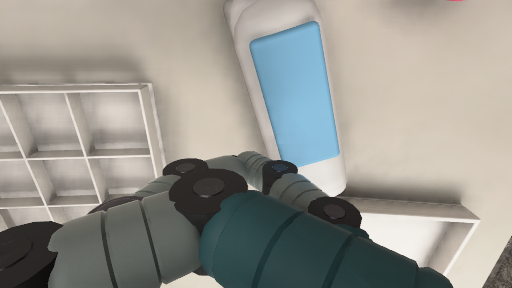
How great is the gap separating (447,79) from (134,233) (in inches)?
14.93

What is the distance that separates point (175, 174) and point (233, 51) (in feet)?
0.570

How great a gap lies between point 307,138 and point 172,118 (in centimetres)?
17.5

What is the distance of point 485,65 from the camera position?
30.2 centimetres

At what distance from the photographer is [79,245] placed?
2.54 inches

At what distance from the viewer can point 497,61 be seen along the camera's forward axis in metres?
0.301

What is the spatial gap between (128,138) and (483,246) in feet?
2.022

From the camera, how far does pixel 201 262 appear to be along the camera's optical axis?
0.247 ft

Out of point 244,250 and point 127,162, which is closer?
point 244,250

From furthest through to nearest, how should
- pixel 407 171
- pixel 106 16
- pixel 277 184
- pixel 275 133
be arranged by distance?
1. pixel 407 171
2. pixel 106 16
3. pixel 275 133
4. pixel 277 184

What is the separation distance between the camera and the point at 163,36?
0.878 ft

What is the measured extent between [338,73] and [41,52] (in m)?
0.337

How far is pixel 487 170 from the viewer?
1.211 ft

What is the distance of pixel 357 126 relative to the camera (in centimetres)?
32.6

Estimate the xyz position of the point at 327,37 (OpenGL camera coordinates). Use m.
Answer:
(0.082, 0.122, -0.278)

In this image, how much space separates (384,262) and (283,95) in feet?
0.538

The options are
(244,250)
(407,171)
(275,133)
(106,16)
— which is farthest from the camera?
(407,171)

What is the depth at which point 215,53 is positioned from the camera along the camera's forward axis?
10.95 inches

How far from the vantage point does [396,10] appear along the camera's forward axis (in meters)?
0.271

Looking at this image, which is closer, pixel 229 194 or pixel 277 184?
pixel 229 194

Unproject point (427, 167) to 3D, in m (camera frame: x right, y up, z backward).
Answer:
(0.254, -0.035, -0.360)

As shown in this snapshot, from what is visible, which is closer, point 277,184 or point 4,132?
point 277,184

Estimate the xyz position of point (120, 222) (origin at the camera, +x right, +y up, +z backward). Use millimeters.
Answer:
(-39, -23, -71)
